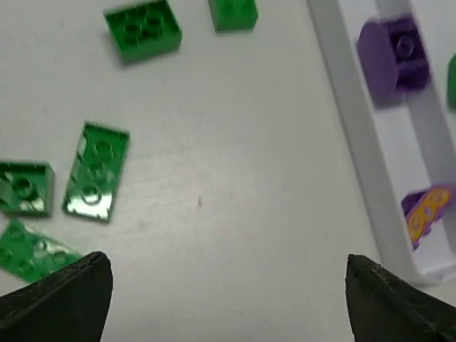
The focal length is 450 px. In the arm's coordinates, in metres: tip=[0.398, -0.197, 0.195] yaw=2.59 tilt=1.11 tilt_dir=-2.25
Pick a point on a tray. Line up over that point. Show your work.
Tray: pixel (345, 106)
Spot straight below the gripper: (172, 288)
Offset right in the picture ≈ 0.128 m
Offset up in the picture ≈ 0.145 m
Picture right, in the arm's axes = (cos(yaw), sin(yaw)) = (cos(2.59), sin(2.59)) = (-0.852, 0.524)
Picture up, in the arm's axes = (-sin(yaw), cos(yaw)) = (-0.524, -0.852)
Move = offset right × picture right + offset up × picture up = 0.128 × (-0.852, 0.524) + 0.145 × (-0.524, -0.852) = (-0.185, -0.056) m
New position = tip + move = (0.398, -0.197) + (-0.185, -0.056) = (0.213, -0.253) m
Length of the move = √((-0.185)² + (-0.056)²) = 0.193 m
Lined up before moving (within 0.02 m)? 0.193 ≥ 0.02, so no
